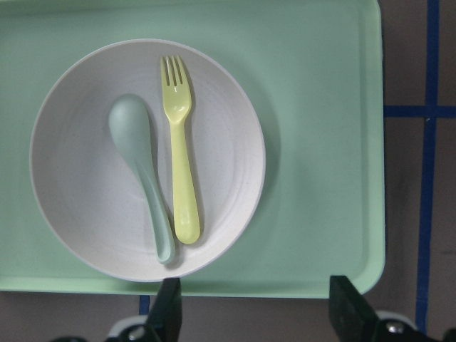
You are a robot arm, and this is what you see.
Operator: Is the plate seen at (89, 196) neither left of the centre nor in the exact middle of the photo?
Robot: No.
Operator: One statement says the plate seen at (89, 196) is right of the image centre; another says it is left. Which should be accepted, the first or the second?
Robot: The second.
